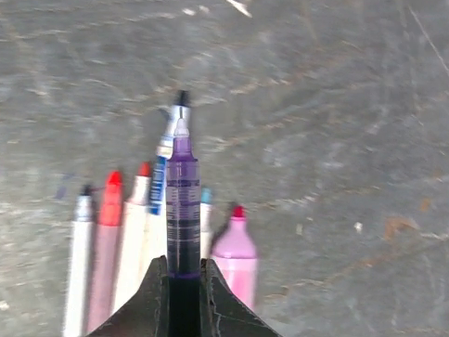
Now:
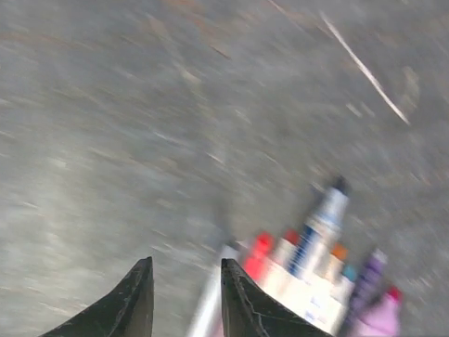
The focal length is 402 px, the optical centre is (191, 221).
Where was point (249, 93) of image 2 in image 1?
[63, 9]
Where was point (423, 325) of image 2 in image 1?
[316, 246]
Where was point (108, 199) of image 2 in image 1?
out of view
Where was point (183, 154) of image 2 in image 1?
[2, 95]
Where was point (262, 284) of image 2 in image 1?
[123, 232]
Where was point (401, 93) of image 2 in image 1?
out of view
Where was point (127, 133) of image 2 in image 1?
out of view
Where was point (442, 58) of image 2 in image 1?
out of view
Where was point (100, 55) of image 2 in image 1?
out of view
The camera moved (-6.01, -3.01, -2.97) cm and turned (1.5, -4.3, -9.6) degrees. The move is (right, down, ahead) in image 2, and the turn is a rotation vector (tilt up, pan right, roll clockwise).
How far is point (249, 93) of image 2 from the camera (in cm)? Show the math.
Match in image 1: (63, 9)
Lens distortion: small
Without the rotation = (63, 9) rotated by (-1.5, 4.3, 9.6) degrees = (132, 11)
Shift in x = 132 - 249 = -117 px
Pixels from centre = 132 - 191 = -59 px
Depth = (focal length · move right - pixels from centre · move ahead) / shift = (402 · (-6.01) - (-59) · (-2.97)) / (-117) = (-2416.02 - 175.23) / (-117) = -2591.25 / (-117) = 22.1 cm
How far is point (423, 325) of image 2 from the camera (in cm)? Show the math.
Match in image 1: (316, 246)
Lens distortion: small
Without the rotation = (316, 246) rotated by (-1.5, 4.3, 9.6) degrees = (343, 281)
Shift in x = 343 - 423 = -80 px
Pixels from centre = 343 - 191 = 152 px
Depth = (focal length · move right - pixels from centre · move ahead) / shift = (402 · (-6.01) - 152 · (-2.97)) / (-80) = (-2416.02 - (-451.44)) / (-80) = -1964.58 / (-80) = 24.6 cm
